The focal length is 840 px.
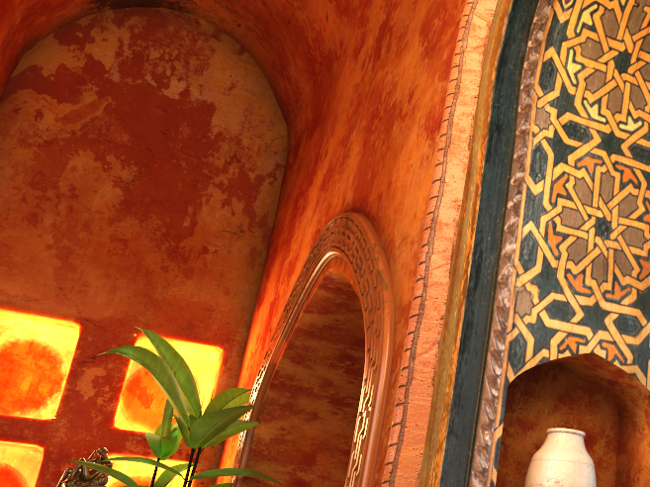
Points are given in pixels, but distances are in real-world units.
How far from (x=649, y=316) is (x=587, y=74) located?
38.0 inches

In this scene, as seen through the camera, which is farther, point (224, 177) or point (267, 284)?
point (224, 177)

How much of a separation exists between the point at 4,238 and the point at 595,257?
5000 millimetres

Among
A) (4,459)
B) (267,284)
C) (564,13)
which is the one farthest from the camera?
(4,459)

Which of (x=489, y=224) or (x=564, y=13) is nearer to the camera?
(x=489, y=224)

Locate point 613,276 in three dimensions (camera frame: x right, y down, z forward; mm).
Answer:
(1034, 121, 2942)

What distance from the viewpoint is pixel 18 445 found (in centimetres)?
686

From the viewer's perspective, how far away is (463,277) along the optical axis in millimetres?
2798

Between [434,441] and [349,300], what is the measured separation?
2372 millimetres

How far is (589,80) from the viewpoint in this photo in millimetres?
3124

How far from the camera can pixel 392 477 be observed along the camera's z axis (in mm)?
2605

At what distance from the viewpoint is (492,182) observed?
291 cm

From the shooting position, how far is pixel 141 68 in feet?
24.3

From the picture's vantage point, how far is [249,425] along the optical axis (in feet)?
18.0

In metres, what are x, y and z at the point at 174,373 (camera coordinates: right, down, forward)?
(-0.88, 0.82, 5.74)

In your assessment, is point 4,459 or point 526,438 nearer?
point 526,438

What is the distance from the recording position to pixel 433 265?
9.18 feet

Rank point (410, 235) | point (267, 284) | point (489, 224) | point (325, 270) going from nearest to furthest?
point (489, 224), point (410, 235), point (325, 270), point (267, 284)

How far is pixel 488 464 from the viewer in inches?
104

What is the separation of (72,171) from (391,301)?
14.2 ft

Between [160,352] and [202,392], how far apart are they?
1900 mm

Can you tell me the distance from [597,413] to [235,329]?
4300mm

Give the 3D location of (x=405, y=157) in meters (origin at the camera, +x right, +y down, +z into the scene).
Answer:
(0.34, -0.37, 3.72)
